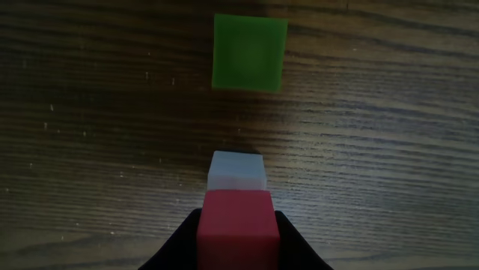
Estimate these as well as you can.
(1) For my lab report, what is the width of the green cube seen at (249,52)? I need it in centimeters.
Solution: Approximately 2.6 cm.
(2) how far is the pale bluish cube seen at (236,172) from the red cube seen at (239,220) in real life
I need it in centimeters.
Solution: Approximately 3.0 cm.
